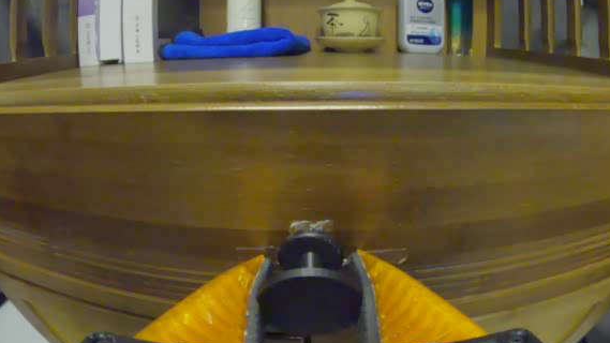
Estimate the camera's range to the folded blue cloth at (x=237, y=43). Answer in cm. Looks like 32.1 centimeters.
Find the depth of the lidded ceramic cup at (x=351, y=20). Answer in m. It's 0.369 meters away.
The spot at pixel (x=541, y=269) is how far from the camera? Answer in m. Roughly 0.148 meters.
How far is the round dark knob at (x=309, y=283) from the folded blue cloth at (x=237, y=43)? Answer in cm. About 29.4 centimeters, straight-line.
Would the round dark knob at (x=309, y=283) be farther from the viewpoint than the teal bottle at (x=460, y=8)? No
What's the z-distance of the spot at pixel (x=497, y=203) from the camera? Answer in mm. The depth is 128 millimeters.
